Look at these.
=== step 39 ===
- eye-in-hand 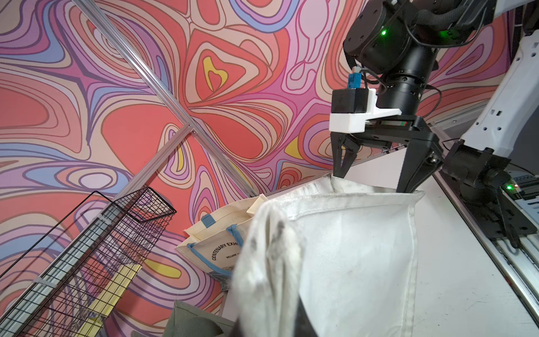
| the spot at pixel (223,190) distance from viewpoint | 88.5 centimetres |
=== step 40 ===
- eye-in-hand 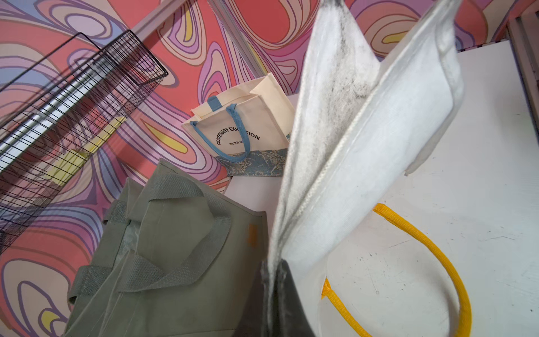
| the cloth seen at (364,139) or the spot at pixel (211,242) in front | the cloth seen at (364,139) |
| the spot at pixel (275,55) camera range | 76.2 centimetres |
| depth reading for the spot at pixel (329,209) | 10.1 centimetres |
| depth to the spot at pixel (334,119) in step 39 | 23.4 centimetres |
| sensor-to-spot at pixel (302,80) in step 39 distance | 64.2 centimetres |
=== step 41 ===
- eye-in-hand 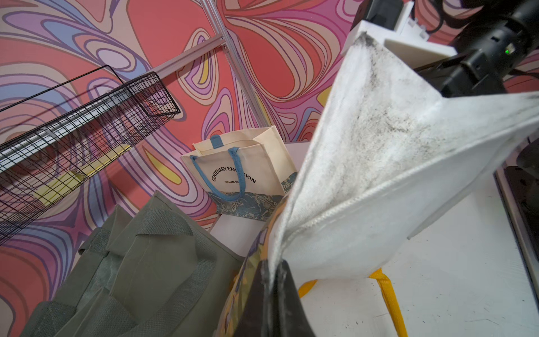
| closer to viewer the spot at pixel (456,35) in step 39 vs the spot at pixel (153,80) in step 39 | the spot at pixel (456,35) in step 39 |
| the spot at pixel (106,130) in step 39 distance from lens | 56.1 centimetres |
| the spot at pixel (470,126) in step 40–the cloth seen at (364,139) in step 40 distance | 44.5 centimetres |
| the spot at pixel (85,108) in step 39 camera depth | 53.7 centimetres |
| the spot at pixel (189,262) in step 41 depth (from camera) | 33.0 centimetres |
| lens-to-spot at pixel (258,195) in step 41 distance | 54.9 centimetres |
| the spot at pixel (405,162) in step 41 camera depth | 10.6 centimetres |
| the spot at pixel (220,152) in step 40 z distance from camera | 56.7 centimetres |
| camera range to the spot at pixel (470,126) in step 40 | 37.3 centimetres |
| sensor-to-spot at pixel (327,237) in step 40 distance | 10.5 centimetres |
